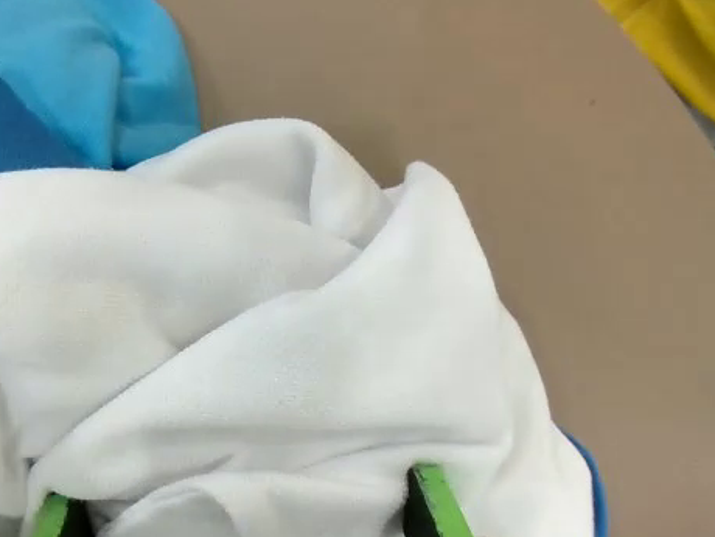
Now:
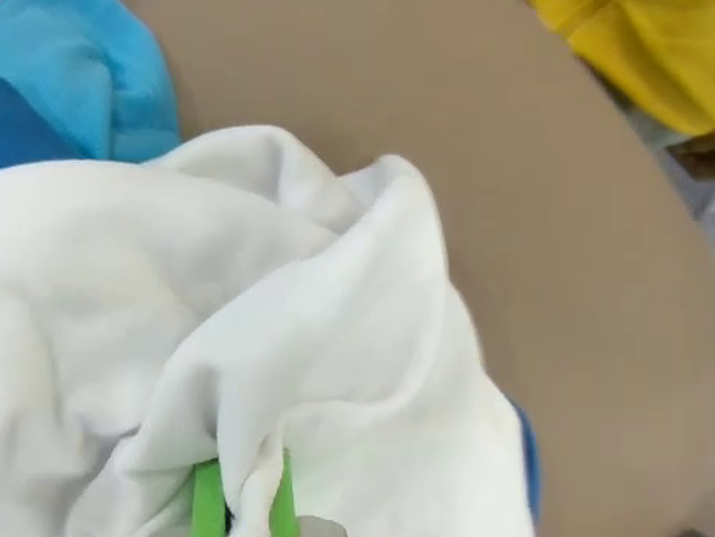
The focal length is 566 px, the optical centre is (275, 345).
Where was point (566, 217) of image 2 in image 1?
[632, 224]
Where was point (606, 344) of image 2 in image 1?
[671, 365]
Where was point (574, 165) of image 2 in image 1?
[640, 166]
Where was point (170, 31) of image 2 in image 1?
[189, 13]
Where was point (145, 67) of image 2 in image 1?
[160, 51]
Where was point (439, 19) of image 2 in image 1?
[491, 0]
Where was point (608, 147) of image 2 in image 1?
[674, 146]
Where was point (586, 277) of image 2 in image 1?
[652, 292]
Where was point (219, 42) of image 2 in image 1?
[246, 24]
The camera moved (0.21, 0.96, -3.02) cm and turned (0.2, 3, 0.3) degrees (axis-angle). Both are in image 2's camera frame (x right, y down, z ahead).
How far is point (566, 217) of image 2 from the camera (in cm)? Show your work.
Same point in image 1: (632, 224)
Lens distortion: too large to triangulate
Estimated depth ~ 25.0 cm
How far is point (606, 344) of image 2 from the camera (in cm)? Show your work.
Same point in image 1: (671, 365)
Lens distortion: too large to triangulate
Estimated depth ~ 26.1 cm
